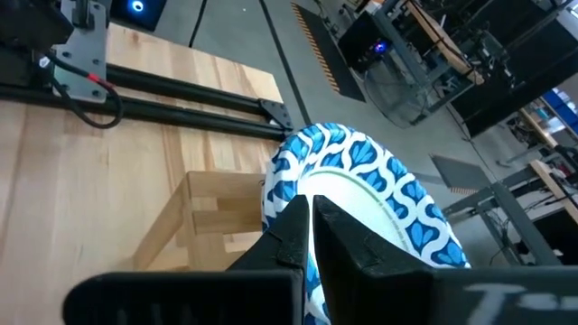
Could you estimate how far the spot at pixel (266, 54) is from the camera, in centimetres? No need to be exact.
230 centimetres.

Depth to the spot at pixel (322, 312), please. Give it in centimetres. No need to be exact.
12 centimetres.

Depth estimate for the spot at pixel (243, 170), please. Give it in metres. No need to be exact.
0.44 metres.

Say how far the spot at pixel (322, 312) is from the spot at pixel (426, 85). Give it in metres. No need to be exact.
3.10 metres.

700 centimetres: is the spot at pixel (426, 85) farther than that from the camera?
No.

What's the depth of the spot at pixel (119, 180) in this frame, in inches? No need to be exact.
13 inches.

